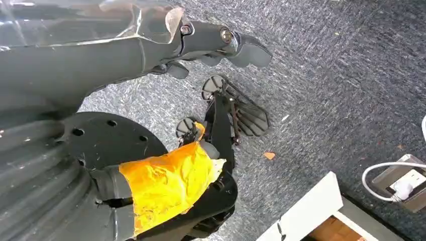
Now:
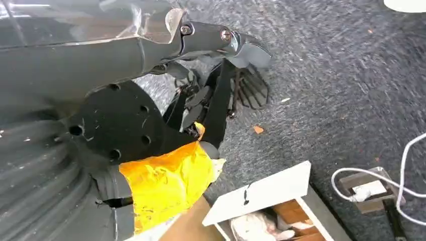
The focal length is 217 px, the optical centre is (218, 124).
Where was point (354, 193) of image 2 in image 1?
[394, 191]
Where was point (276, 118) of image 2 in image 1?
[283, 138]
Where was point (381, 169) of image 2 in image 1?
[409, 156]
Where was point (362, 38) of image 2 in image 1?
[332, 41]
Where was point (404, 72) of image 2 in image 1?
[384, 57]
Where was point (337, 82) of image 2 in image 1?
[327, 85]
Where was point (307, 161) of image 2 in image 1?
[331, 172]
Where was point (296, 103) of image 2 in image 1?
[297, 117]
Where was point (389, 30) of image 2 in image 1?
[352, 27]
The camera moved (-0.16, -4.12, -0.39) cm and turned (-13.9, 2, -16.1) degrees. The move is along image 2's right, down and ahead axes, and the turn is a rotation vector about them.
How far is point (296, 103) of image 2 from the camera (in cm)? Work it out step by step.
Same point in image 1: (297, 117)
Lens distortion: small
Without the rotation = (297, 117) rotated by (13.9, -2, 16.1) degrees = (297, 86)
Disparity in y = 86 - 103 = -17 px
Pixels from centre = 86 - 124 = -38 px
Depth = (focal length * move down - pixels from centre * move ahead) / disparity = (217 * (-4.12) - (-38) * (-0.39)) / (-17) = (-894.04 - 14.82) / (-17) = -908.86 / (-17) = 53.5 cm
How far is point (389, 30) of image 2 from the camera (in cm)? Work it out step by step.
Same point in image 1: (352, 27)
Lens distortion: small
Without the rotation = (352, 27) rotated by (13.9, -2, 16.1) degrees = (389, 7)
Disparity in y = 7 - 30 = -23 px
Pixels from centre = 7 - 124 = -117 px
Depth = (focal length * move down - pixels from centre * move ahead) / disparity = (217 * (-4.12) - (-117) * (-0.39)) / (-23) = (-894.04 - 45.63) / (-23) = -939.67 / (-23) = 40.9 cm
